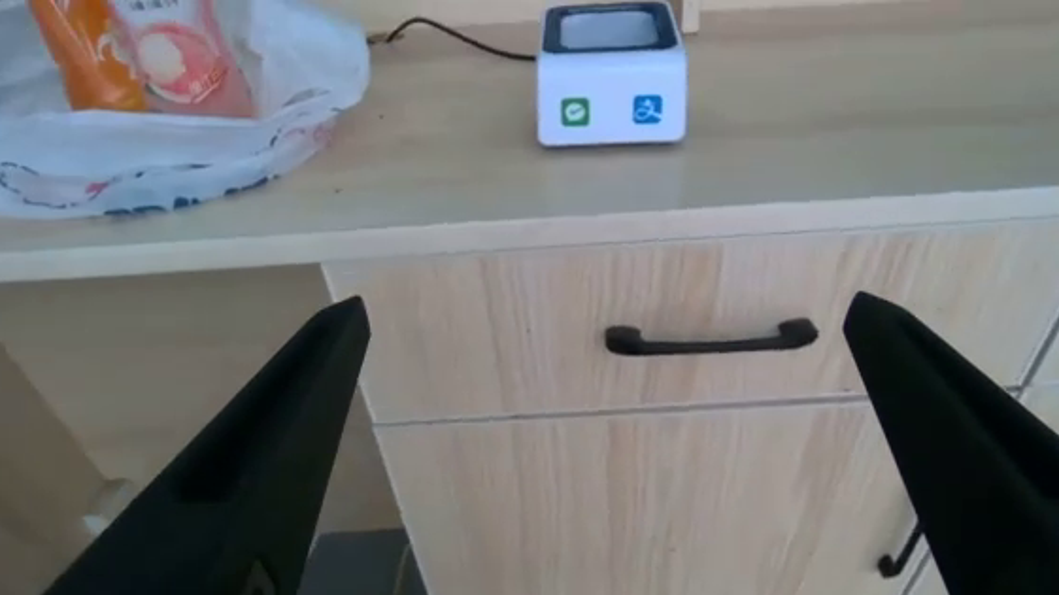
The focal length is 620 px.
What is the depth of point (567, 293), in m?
0.38
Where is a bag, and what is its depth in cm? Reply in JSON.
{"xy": [172, 153], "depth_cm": 36.5}
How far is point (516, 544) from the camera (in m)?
0.54
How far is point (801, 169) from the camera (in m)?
0.38
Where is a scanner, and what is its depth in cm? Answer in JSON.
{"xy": [612, 95], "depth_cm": 39.2}
